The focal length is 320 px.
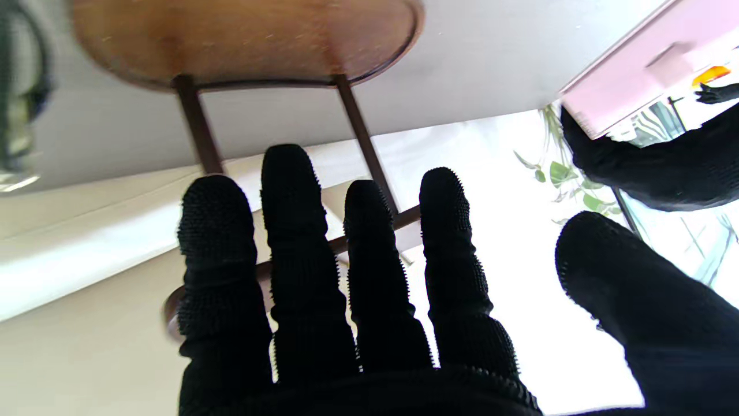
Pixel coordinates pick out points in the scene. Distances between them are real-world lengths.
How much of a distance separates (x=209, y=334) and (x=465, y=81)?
47.3 cm

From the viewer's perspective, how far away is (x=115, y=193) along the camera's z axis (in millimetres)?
349

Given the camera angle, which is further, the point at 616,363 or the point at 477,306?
the point at 616,363

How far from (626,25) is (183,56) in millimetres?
608

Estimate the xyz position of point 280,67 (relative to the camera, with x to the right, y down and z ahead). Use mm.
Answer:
(-78, -111, 254)

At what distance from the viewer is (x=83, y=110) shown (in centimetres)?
23.9

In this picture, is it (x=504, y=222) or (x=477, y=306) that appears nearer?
(x=477, y=306)

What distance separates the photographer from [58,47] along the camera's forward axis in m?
0.181

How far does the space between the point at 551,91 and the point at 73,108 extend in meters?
0.833

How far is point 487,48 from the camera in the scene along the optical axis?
15.07 inches

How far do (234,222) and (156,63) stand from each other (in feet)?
0.618

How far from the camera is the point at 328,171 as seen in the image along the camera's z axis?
50.3 cm

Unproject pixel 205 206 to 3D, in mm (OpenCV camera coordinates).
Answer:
(-43, 0, 80)

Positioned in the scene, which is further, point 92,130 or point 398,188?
point 398,188

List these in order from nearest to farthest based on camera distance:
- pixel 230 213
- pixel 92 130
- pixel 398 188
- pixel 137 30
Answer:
pixel 230 213, pixel 137 30, pixel 92 130, pixel 398 188

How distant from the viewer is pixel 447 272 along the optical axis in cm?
10.8

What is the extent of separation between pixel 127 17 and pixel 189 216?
15.9cm

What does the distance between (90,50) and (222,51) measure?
71mm

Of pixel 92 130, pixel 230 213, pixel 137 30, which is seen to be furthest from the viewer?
pixel 92 130

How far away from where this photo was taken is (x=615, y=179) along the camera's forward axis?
7.70 inches

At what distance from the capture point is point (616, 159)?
19.4cm

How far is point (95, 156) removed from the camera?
30.0cm

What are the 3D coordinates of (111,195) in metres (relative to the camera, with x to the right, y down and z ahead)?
(-0.295, -0.010, 0.347)
